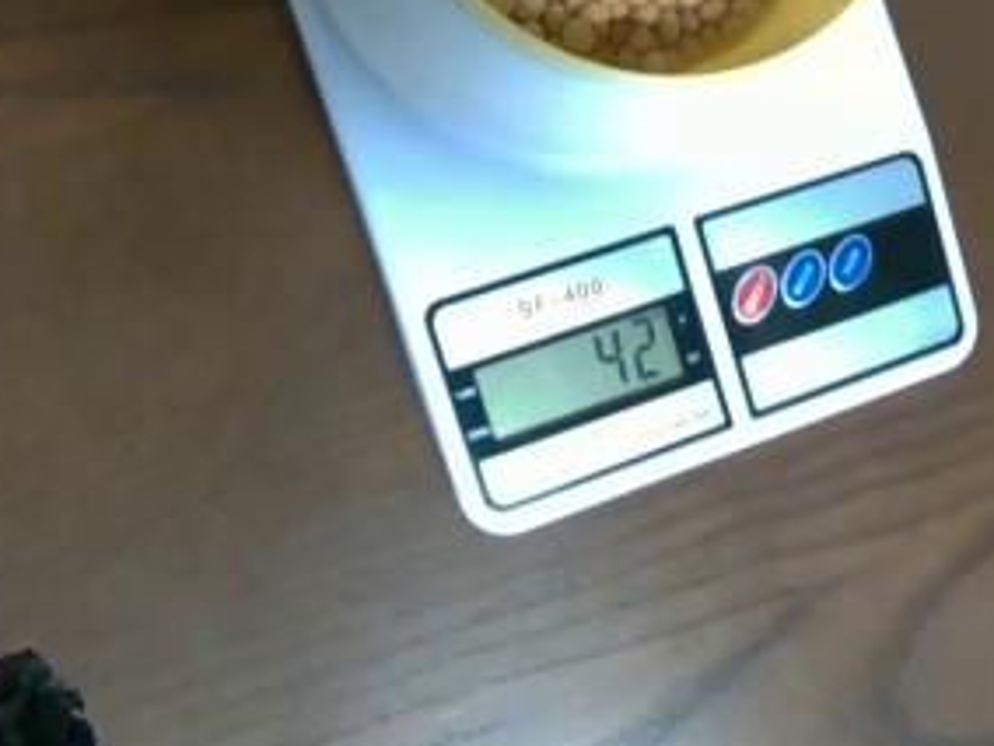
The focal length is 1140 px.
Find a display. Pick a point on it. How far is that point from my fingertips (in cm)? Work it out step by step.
Where the fingertips would meet: pixel (618, 739), depth ≈ 9.5 cm
Display: pixel (614, 358), depth ≈ 29.3 cm
Ahead = object depth - fingertip depth = 29.3 - 9.5 = 19.8 cm
Right of the fingertips ≈ -0.3 cm
Down from the fingertips ≈ -2.8 cm
Distance = sqrt(ahead^2 + right^2 + down^2) = sqrt(19.8^2 + (-0.3)^2 + (-2.8)^2) = 20.0 cm
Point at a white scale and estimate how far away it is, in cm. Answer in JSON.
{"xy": [670, 253], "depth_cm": 29.4}
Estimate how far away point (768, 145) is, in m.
0.30
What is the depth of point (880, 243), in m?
0.31
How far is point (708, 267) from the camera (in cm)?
29.7
